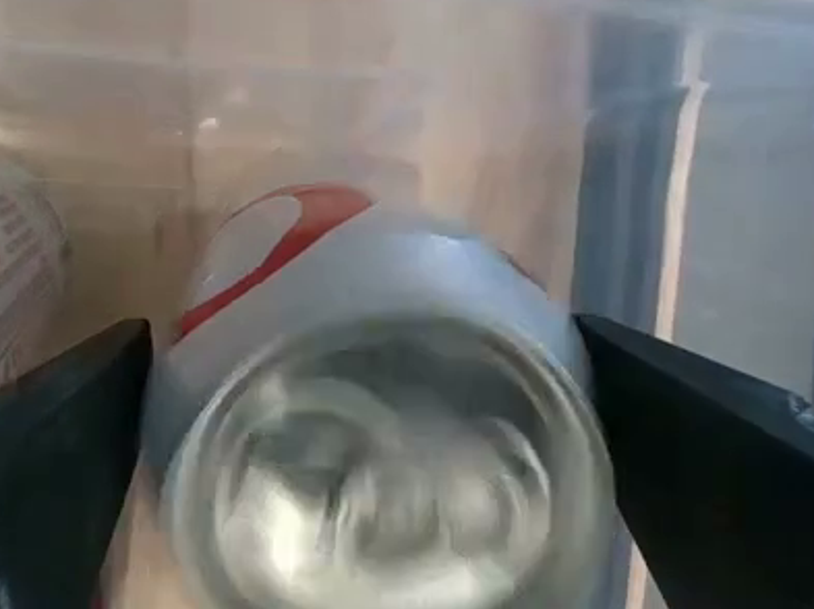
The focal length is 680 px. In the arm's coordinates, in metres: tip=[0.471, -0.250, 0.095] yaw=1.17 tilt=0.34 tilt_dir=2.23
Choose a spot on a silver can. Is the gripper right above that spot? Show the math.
Silver can: pixel (378, 456)
Going straight down, the gripper lands at: (375, 355)
Gap right in the image ≈ -0.006 m
Gap up in the image ≈ -0.007 m
Image right, in the arm's axes = (cos(yaw), sin(yaw)) = (cos(1.17), sin(1.17)) = (0.390, 0.921)
Image up, in the arm's axes = (-sin(yaw), cos(yaw)) = (-0.921, 0.390)
Move = gap right · image right + gap up · image up = -0.006 · (0.390, 0.921) + (-0.007) · (-0.921, 0.390) = (0.004, -0.008) m
Goal = tip + move = (0.471, -0.250) + (0.004, -0.008) = (0.475, -0.258) m
Distance to move = √(0.004² + (-0.008)²) = 0.009 m
Lined up (within 0.02 m)? 0.009 < 0.02, so yes
